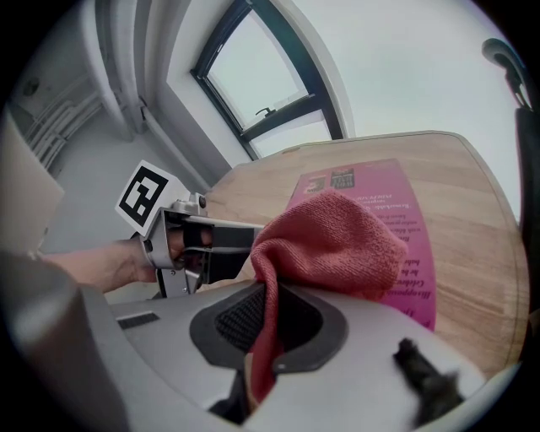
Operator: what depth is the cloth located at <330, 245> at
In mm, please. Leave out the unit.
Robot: 90
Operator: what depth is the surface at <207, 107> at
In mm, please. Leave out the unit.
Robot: 912
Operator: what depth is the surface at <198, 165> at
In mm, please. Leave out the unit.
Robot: 1504
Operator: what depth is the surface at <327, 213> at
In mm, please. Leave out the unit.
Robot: 93
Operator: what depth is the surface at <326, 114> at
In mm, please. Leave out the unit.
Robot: 595
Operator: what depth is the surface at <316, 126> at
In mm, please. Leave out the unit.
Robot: 753
